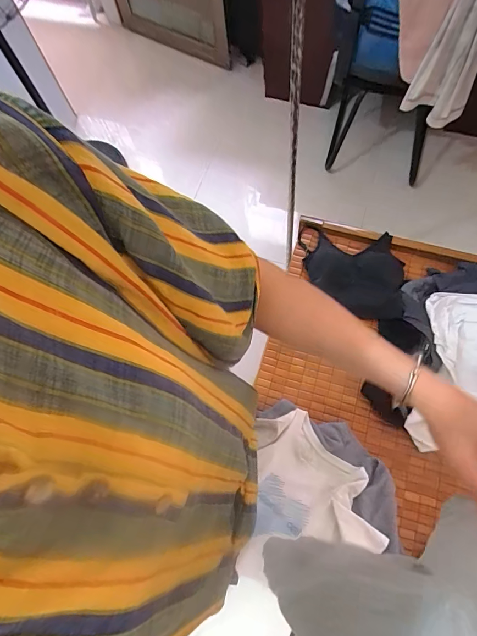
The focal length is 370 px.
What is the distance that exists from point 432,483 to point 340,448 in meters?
0.238

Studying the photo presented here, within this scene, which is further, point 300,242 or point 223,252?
point 300,242

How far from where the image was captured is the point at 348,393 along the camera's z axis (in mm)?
953

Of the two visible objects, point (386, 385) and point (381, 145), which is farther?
point (381, 145)

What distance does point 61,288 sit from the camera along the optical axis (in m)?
0.206

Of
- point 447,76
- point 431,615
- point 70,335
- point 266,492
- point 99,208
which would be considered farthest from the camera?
point 447,76

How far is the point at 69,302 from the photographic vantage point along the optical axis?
0.678 ft

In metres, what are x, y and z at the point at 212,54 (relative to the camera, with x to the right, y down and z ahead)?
(-0.122, -1.376, 2.048)

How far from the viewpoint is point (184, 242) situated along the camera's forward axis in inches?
12.06

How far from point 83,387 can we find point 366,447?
86.4 cm

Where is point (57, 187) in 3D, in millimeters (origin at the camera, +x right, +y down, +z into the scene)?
(-101, -72, 220)

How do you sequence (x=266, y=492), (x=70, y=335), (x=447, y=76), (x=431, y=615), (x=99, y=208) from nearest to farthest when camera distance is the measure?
(x=70, y=335)
(x=99, y=208)
(x=431, y=615)
(x=266, y=492)
(x=447, y=76)

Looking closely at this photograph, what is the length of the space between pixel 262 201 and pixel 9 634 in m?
2.621

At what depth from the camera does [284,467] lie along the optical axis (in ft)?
2.893

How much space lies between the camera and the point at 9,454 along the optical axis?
0.166 metres

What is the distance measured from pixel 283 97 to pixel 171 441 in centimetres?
204.9

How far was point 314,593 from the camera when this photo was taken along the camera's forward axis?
1.505 feet

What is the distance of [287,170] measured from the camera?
234.0cm

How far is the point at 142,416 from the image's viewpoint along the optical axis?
0.218 metres

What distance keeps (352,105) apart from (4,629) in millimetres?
1897

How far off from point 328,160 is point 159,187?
176.8cm

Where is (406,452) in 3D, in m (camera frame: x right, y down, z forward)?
(0.431, 0.344, 0.885)

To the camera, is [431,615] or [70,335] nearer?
[70,335]
